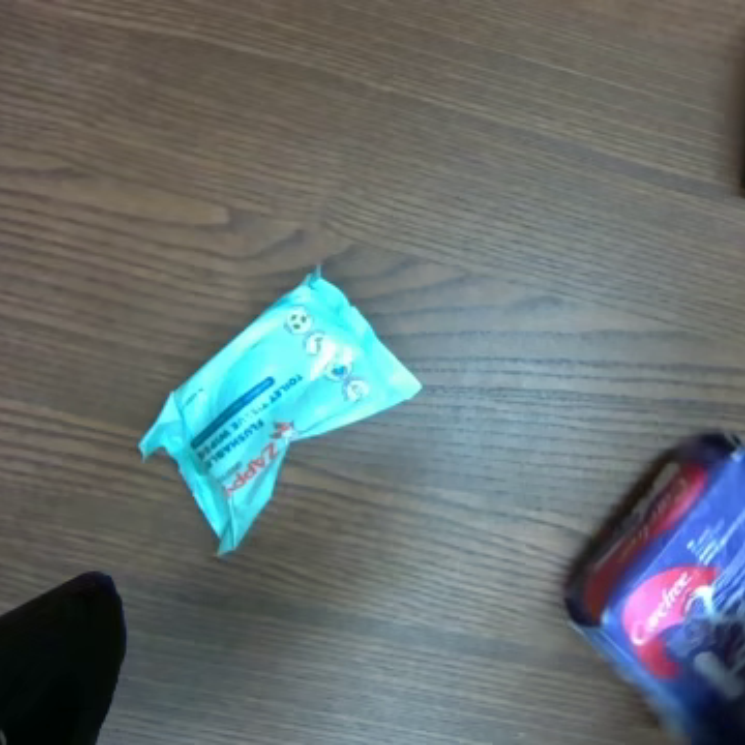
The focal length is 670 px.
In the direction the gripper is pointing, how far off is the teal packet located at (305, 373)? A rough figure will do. Looks like 0.22 m.
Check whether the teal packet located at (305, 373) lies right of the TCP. No
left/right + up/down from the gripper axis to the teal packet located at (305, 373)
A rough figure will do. Go 0.08 m left and 0.07 m down.
